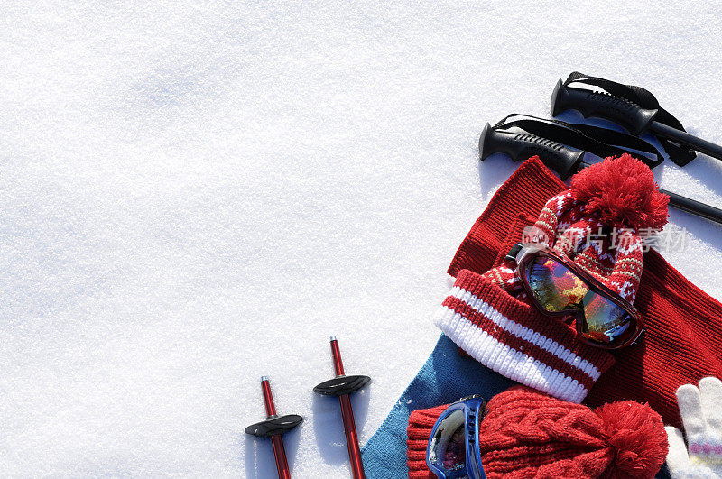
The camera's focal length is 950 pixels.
**What's the span of the red pom-pom near 622,194 along its longest direction?**
4.5 inches

**Could you tell me how long the black plastic grip near 602,107 is in the real world?**
5.1 inches

**Looking at this picture, how long is the red knit hat near 590,249?**
11.6 inches

**Length of the mirrored goggle lens near 578,299 (longest side)?**
5.5 inches

**Can you estimate how far the red pom-pom near 622,194 is from the mirrored goggle lens near 578,299?**
5.1 inches

